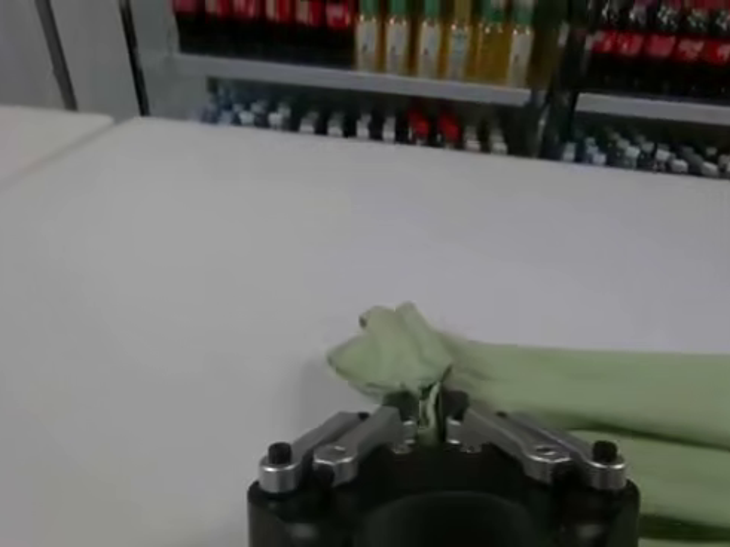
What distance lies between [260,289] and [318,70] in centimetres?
98.5

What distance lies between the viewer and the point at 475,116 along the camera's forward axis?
4.703 ft

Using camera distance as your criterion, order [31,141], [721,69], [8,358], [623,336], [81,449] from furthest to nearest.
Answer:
[721,69]
[31,141]
[623,336]
[8,358]
[81,449]

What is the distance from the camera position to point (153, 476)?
0.704 feet

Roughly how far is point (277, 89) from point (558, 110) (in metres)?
0.81

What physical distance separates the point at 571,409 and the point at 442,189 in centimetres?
27.3

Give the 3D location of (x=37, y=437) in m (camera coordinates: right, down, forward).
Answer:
(-0.147, 0.074, 0.228)

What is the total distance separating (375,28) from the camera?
45.61 inches

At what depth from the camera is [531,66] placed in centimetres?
117.1

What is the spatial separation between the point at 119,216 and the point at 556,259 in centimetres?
35.1

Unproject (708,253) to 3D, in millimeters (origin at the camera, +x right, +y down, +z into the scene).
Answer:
(302, -18, 409)

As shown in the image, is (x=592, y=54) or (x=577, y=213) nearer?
(x=577, y=213)

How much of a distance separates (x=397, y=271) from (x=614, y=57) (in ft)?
3.64

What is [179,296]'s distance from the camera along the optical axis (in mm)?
321

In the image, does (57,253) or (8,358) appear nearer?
(8,358)

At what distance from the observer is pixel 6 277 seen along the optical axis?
328mm

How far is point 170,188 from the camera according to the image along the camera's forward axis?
1.467 ft

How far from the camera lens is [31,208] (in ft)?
1.32

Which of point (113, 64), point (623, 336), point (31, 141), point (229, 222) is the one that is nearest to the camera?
point (623, 336)

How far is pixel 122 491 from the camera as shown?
0.683 feet

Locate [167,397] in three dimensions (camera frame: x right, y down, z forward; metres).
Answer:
(-0.098, 0.062, 0.251)

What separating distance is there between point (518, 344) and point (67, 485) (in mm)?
242

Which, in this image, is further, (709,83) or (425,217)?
(709,83)
